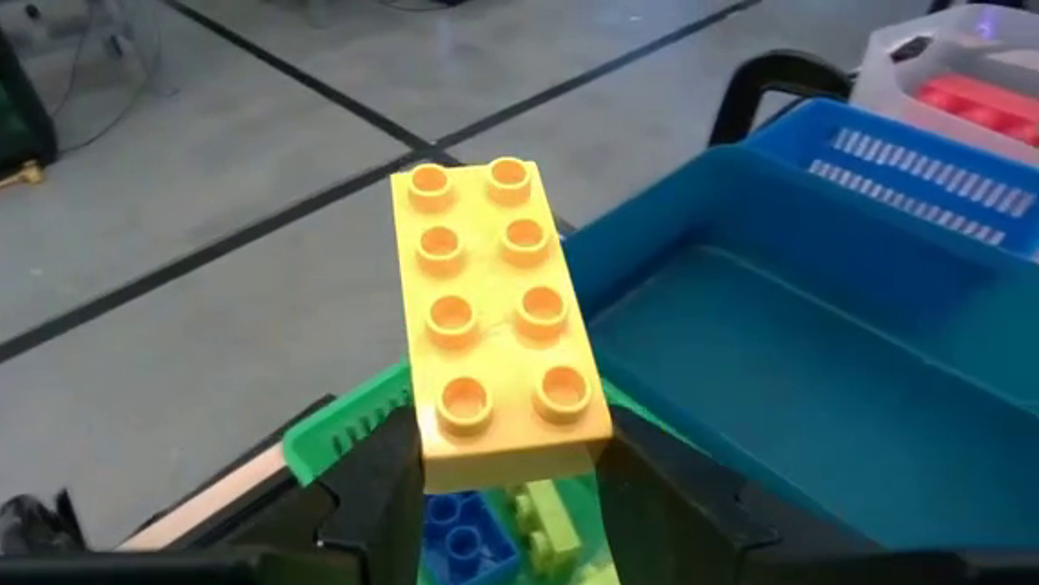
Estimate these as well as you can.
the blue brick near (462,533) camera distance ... 223 mm
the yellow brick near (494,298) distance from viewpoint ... 107 mm
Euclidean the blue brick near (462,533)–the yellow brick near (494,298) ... 143 mm
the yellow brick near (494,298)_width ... 31 mm
